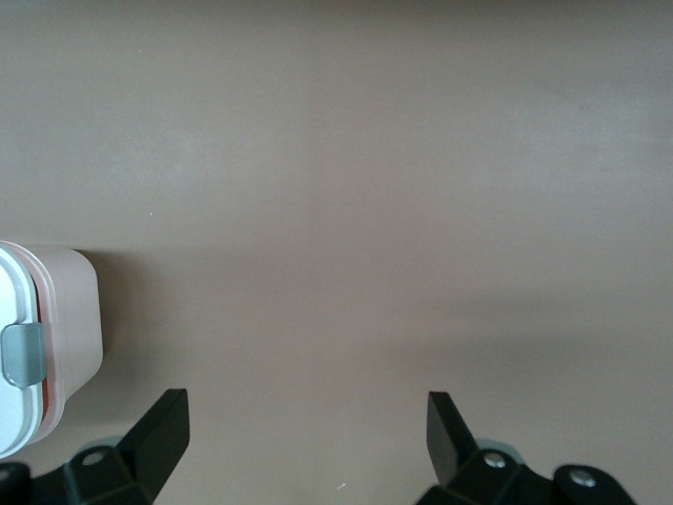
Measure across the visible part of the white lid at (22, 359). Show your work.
Physical size: about 20.0 cm
Opposite edges: (22, 264), (22, 446)
Size in pixels = 446 - 264 = 182 px
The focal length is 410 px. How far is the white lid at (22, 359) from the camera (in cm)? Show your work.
Depth = focal length * physical size / size in pixels = 410 * 20.0 / 182 = 45.1 cm
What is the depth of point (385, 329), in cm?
59.0
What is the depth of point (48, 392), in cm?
44.0
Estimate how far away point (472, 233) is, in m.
0.58
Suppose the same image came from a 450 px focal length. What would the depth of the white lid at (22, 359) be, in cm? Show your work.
Depth = focal length * physical size / size in pixels = 450 * 20.0 / 182 = 49.5 cm
